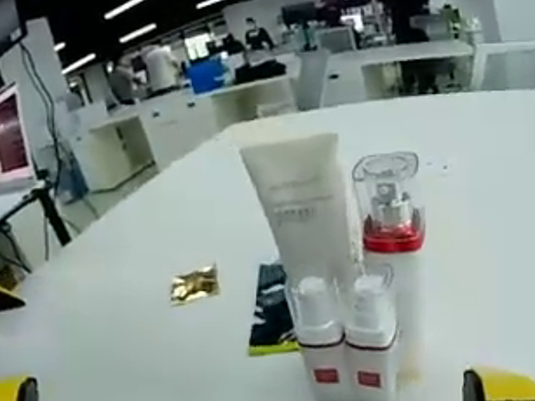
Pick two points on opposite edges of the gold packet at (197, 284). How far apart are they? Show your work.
Actual size ≈ 6.1 cm
Opposite edges: (172, 292), (217, 278)
Size in the image = √((217 − 172)² + (292 − 278)²) = 47 px
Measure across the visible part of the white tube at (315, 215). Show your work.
Actual size ≈ 4.9 cm
Opposite edges: (271, 223), (347, 210)
Size in the image = √((347 − 271)² + (223 − 210)²) = 77 px
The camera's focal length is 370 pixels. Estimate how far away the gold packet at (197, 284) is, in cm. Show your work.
Depth = focal length × actual size / size in the image = 370 × 6.1 / 47 = 48.0 cm
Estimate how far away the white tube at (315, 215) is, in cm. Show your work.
Depth = focal length × actual size / size in the image = 370 × 4.9 / 77 = 23.5 cm
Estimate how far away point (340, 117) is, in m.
1.031
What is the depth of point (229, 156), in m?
0.965
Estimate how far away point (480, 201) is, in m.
0.429
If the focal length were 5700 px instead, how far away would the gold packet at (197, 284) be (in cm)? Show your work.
Depth = focal length × actual size / size in the image = 5700 × 6.1 / 47 = 739.8 cm
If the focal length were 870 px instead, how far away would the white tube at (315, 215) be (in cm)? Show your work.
Depth = focal length × actual size / size in the image = 870 × 4.9 / 77 = 55.4 cm
